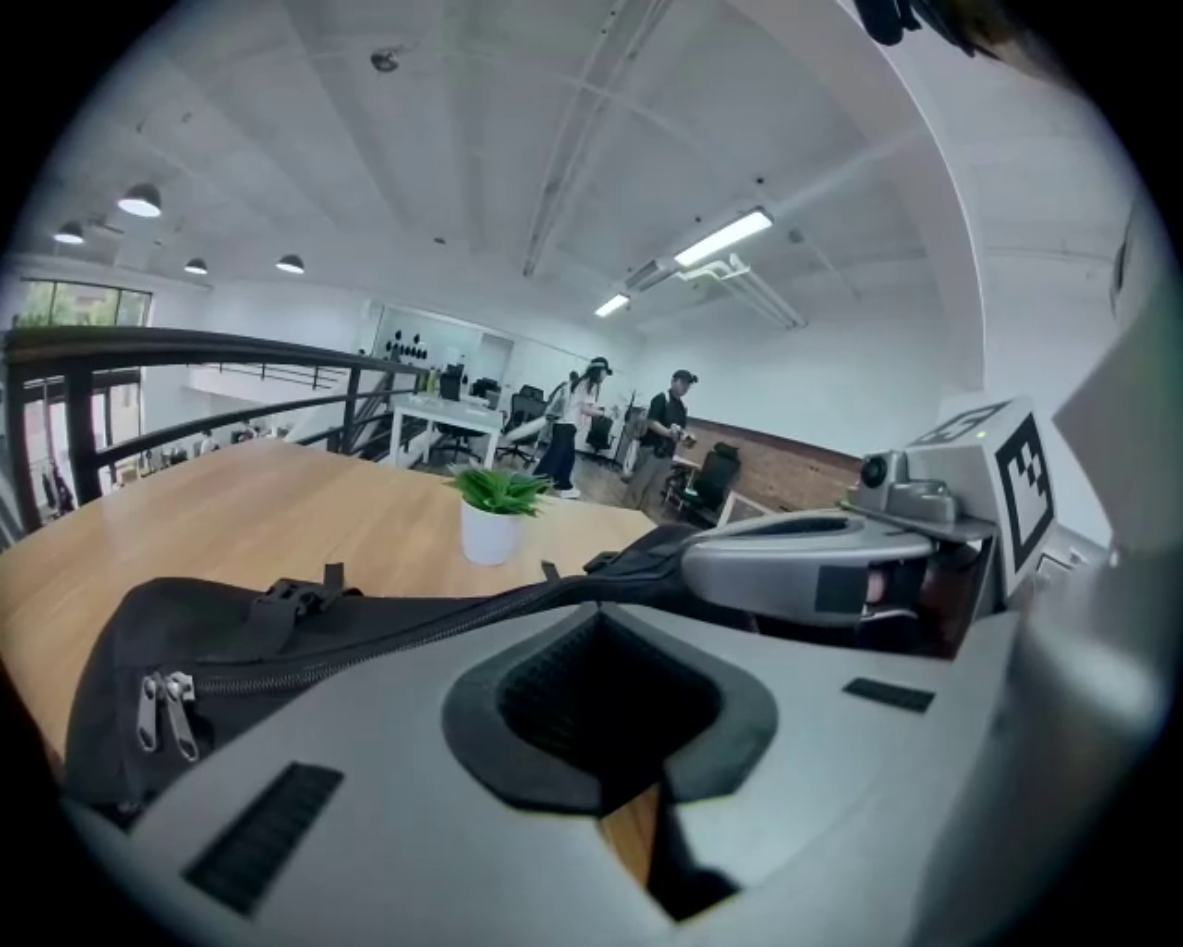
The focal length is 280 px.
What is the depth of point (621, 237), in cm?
303.9
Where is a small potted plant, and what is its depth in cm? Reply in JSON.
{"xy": [494, 498], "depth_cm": 38.6}
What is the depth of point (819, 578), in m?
0.080
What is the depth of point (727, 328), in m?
3.607
